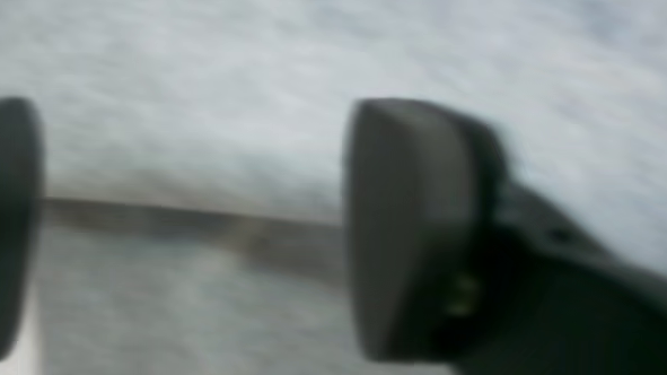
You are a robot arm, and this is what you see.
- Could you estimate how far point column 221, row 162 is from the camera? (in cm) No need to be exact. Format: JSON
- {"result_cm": 22}
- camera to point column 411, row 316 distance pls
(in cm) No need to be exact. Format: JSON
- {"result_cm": 9}
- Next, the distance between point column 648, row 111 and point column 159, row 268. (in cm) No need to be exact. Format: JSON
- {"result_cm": 18}
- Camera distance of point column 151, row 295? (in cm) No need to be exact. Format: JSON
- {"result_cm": 23}
